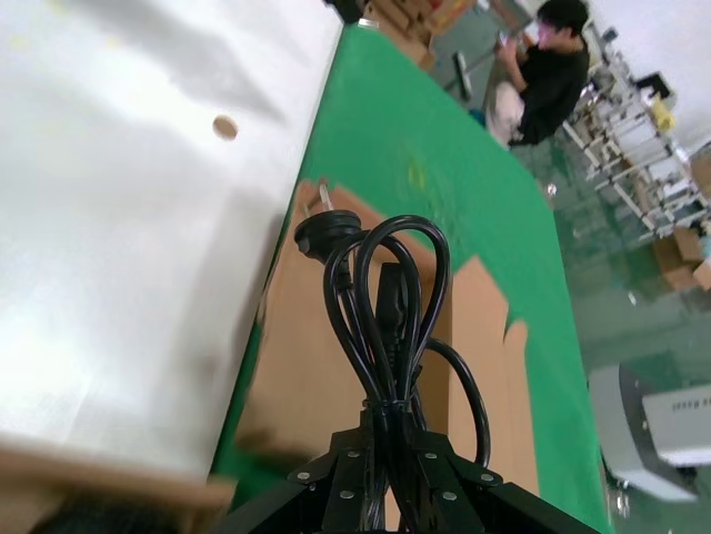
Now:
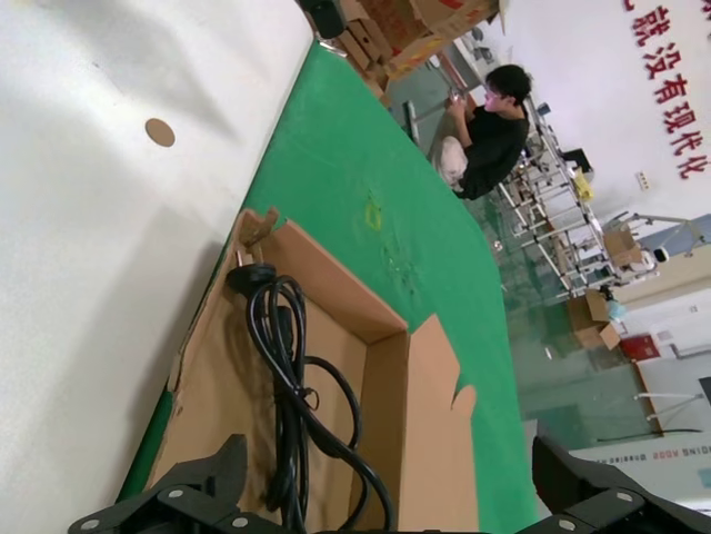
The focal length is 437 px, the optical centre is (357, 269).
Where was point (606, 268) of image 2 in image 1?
[697, 202]
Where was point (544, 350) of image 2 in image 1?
[628, 296]
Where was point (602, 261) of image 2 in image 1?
[691, 195]
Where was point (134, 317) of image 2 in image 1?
[225, 274]
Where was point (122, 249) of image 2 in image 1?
[210, 224]
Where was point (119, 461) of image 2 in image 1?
[228, 375]
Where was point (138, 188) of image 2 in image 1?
[215, 176]
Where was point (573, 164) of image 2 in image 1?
[649, 90]
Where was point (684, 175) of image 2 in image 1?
out of view
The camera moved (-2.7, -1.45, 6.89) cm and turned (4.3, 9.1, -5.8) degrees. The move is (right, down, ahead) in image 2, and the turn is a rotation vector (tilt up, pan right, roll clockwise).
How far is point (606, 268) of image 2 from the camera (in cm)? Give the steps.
In image 1: (697, 202)
Lens distortion: small
Corrected for the turn = (697, 202) rotated by (-4.3, -9.1, 5.8) degrees = (598, 268)
Parallax in x = 598 - 606 = -8 px, too small to triangulate
Depth by eye: about 503.9 cm
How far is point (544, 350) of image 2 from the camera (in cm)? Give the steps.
In image 1: (628, 296)
Lens distortion: small
Corrected for the turn = (628, 296) rotated by (-4.3, -9.1, 5.8) degrees = (537, 348)
Parallax in x = 537 - 544 = -7 px, too small to triangulate
Depth by eye: about 373.7 cm
